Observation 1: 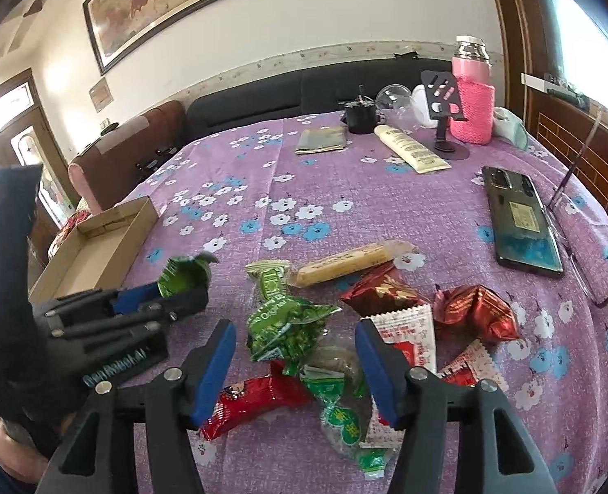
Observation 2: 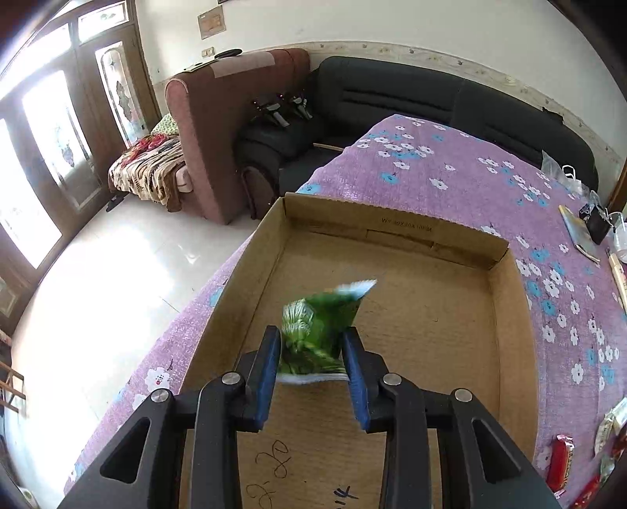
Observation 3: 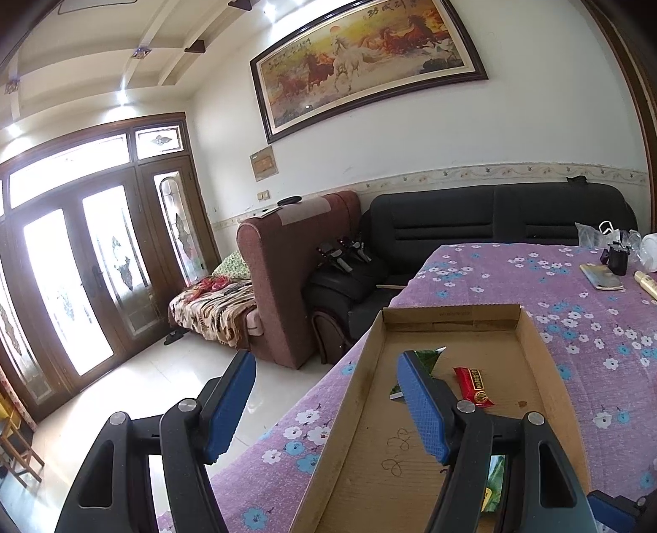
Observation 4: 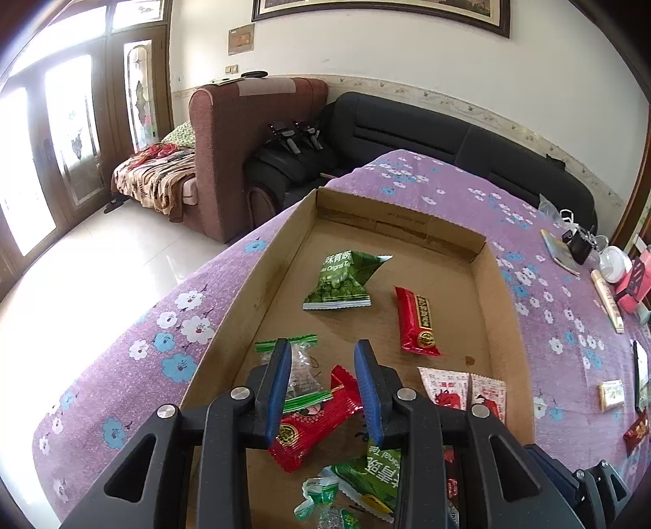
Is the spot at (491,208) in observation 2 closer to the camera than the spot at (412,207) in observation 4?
yes
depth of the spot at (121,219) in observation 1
33.2 cm
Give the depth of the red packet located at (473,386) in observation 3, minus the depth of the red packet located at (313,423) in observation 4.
8.1 cm
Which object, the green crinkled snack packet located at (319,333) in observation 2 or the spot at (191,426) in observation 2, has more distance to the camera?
the green crinkled snack packet located at (319,333) in observation 2
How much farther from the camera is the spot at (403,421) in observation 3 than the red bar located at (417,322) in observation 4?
3.3 cm
